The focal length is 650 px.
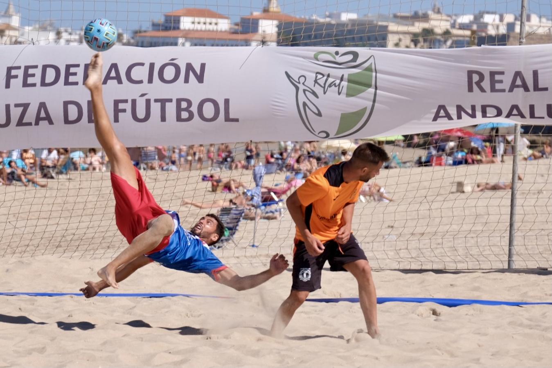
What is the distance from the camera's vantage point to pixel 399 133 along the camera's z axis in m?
5.95

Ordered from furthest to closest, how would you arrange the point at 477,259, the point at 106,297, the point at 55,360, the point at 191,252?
the point at 477,259
the point at 106,297
the point at 191,252
the point at 55,360

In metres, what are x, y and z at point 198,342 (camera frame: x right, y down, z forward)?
(-0.45, 0.91, 3.73)

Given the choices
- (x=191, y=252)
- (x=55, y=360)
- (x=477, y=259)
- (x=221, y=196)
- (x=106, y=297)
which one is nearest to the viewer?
(x=55, y=360)

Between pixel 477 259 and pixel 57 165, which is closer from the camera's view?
pixel 477 259

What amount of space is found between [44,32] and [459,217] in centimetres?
567

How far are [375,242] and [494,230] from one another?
134 centimetres

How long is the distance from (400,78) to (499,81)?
2.86 feet

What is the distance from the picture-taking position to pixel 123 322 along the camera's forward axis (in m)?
4.28

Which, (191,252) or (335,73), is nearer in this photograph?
(191,252)

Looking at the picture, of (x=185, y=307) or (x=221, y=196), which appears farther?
(x=221, y=196)

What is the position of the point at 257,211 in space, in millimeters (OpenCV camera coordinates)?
(-264, 390, 9289)

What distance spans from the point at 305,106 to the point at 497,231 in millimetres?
3387

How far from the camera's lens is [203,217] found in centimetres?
447

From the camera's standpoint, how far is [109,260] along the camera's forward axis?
638 centimetres

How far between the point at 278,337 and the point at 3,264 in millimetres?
3364

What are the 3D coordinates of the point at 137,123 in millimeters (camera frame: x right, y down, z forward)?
(-1270, -556, 5930)

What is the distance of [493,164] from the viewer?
11.6 meters

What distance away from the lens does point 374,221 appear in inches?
349

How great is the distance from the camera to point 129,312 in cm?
461

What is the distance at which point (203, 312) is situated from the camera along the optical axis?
464 centimetres

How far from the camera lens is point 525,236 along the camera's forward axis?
7.35 m

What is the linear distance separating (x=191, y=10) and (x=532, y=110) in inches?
134
